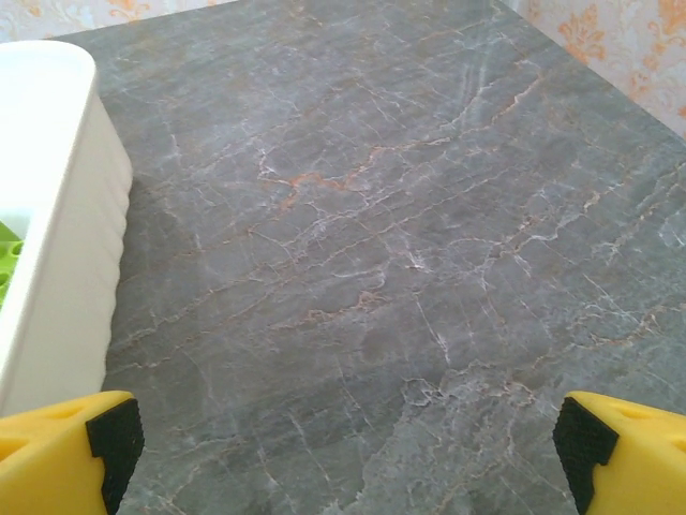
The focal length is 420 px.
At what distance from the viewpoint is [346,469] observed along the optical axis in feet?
0.456

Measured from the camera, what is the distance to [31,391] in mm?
112

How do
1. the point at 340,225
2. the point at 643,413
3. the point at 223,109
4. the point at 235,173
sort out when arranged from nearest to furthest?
1. the point at 643,413
2. the point at 340,225
3. the point at 235,173
4. the point at 223,109

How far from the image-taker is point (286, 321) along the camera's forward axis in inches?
6.88

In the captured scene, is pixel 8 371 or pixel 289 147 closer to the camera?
pixel 8 371

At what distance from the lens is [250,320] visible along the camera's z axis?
0.176 meters

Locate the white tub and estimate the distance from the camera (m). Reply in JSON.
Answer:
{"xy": [64, 236], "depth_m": 0.141}

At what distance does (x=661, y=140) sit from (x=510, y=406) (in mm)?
183

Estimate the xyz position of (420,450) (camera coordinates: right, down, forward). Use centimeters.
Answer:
(2.5, 6.6, 14.1)

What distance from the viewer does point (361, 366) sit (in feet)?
0.527

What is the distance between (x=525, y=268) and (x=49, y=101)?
0.818ft

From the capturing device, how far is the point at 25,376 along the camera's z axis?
109mm

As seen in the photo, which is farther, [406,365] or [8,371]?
[406,365]

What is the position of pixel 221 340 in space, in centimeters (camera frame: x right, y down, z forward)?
(-5.2, 3.5, 17.1)

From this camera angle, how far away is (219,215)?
8.47 inches

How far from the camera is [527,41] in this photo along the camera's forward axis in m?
0.304

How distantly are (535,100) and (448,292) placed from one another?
0.156 m

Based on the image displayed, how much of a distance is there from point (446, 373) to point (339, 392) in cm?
4.1
